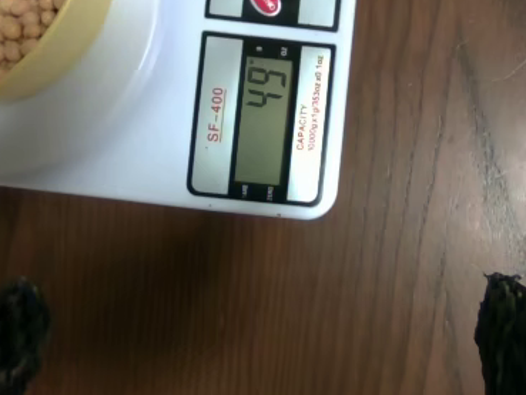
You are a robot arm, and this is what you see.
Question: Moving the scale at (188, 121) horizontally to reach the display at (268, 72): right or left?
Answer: Right.

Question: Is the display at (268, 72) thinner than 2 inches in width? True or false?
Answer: True.

